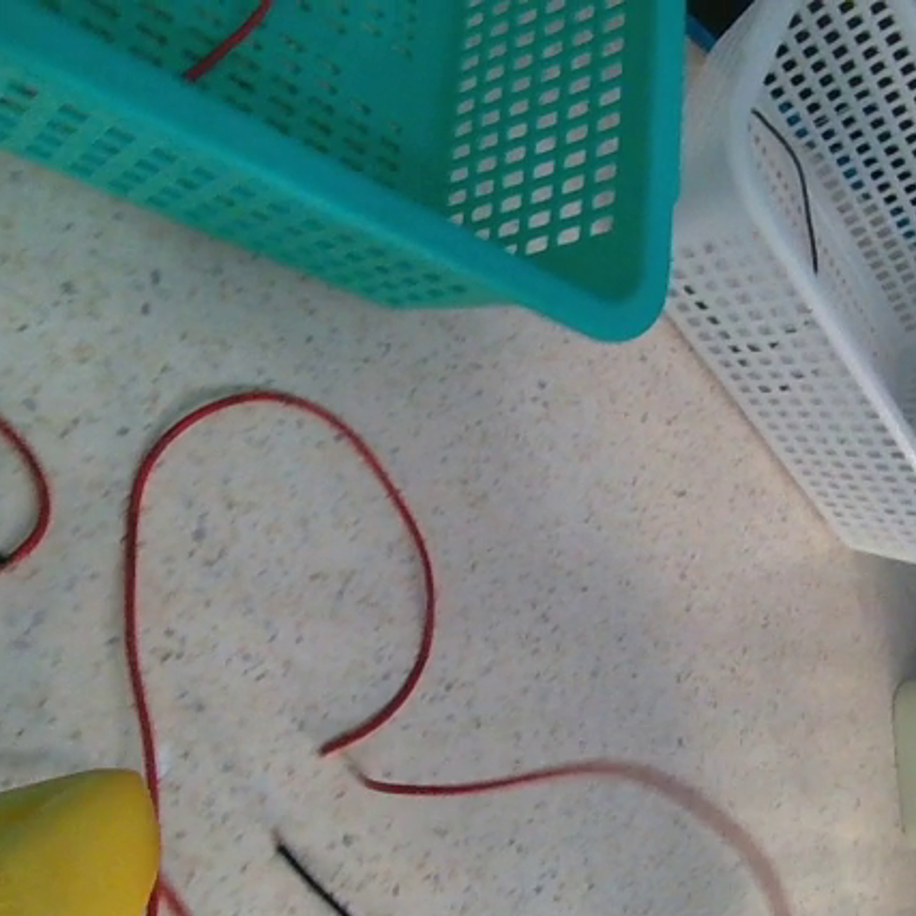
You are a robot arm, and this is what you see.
Determine the lateral and vertical displacement of the end effector required to align it with the teal basket at pixel (417, 151) in the gripper's own frame. In centimeters, please. Return JSON. Count right and down as positive. -> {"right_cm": -6.2, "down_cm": -5.0}
How far does the arm still need to advance before the fingertips are even with the teal basket at pixel (417, 151) (centimeters)? Return JSON. -> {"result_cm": 30.1}
how far forward must the claw go to be level with the white basket at pixel (826, 359)
In centimeters, please. Return JSON. -> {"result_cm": 31.6}
How far left or right should I steer the arm to line up with the white basket at pixel (826, 359) (centimeters)? Return JSON. Count right as positive. -> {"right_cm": 12.1}
